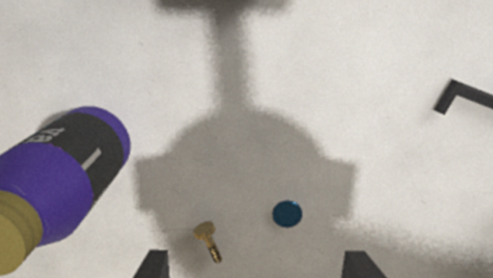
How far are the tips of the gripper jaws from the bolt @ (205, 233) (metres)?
The fingertips are 0.113 m from the bolt @ (205, 233).

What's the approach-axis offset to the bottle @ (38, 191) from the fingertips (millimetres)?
About 27 mm, forward only.

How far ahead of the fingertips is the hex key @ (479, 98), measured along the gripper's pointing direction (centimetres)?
It's 9.8 cm.

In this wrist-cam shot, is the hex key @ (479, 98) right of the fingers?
yes

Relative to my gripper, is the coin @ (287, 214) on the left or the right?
Right, judging by the image.

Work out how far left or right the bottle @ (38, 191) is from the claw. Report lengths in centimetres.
Around 8.6 cm left.

